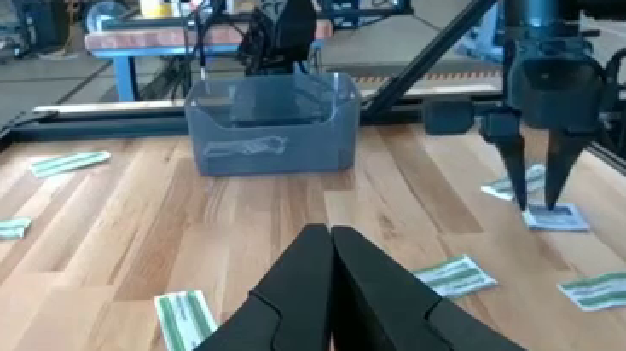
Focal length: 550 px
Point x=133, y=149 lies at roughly 71.8 centimetres from the camera.
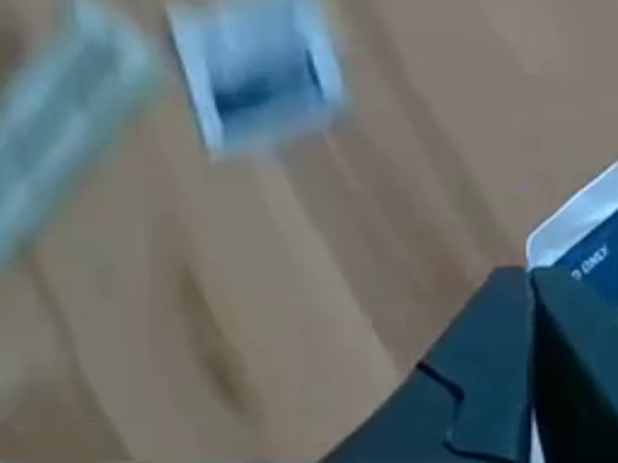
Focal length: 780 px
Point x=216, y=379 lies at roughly 27.9 centimetres from the camera.
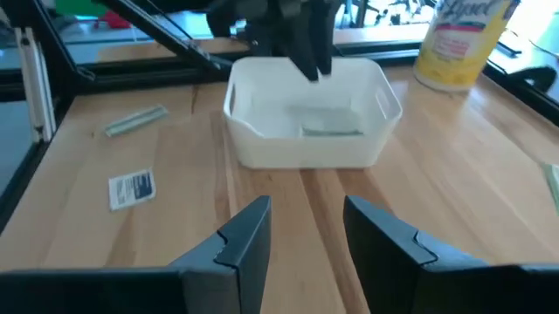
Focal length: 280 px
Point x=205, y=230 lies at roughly 29.2 centimetres from the camera.
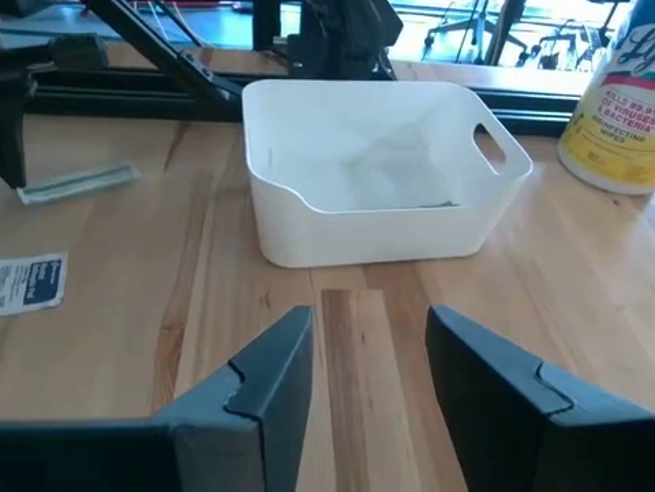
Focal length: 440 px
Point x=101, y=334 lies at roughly 27.3 centimetres from the camera.
